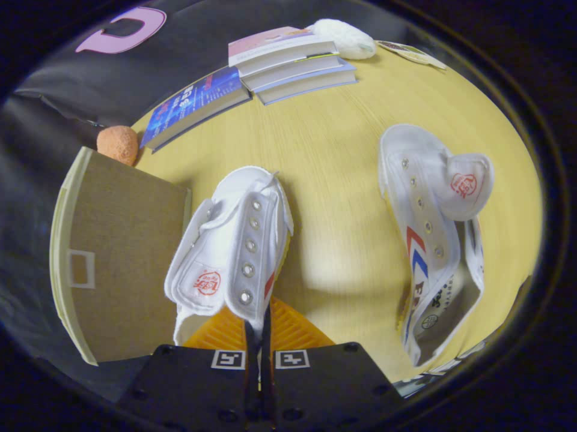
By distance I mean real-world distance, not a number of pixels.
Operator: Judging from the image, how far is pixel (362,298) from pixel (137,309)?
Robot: 249 millimeters
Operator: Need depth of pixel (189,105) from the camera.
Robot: 295 millimeters
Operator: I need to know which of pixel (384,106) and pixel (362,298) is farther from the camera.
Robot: Pixel (384,106)
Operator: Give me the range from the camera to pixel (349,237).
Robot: 194 millimeters
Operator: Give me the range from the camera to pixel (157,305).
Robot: 179 millimeters
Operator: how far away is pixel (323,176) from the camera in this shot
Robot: 218 millimeters
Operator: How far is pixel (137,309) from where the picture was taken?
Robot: 149 millimeters
